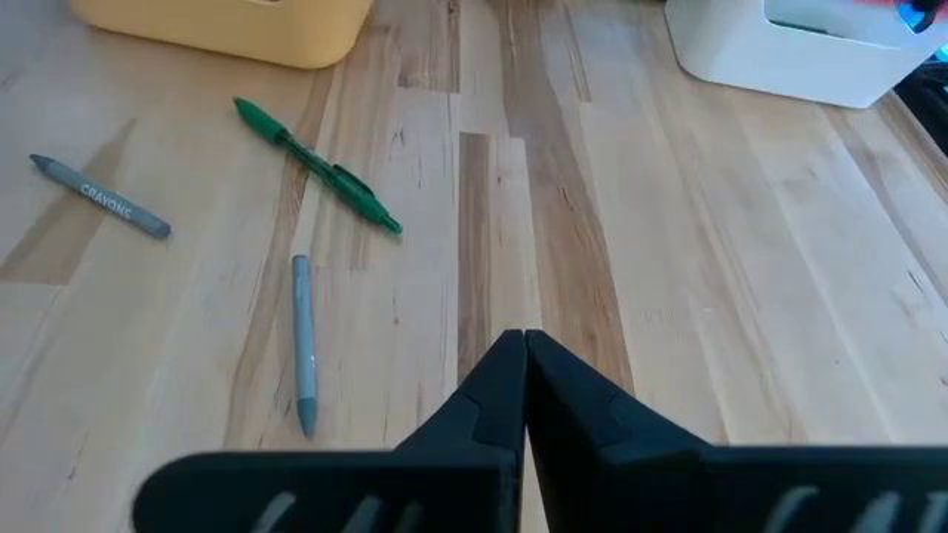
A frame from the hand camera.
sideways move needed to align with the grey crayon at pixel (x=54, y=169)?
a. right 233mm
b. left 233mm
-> b.
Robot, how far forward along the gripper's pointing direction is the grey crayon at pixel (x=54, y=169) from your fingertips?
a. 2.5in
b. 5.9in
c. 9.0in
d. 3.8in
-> b.
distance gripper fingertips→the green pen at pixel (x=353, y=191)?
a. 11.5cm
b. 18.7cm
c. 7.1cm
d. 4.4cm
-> b.
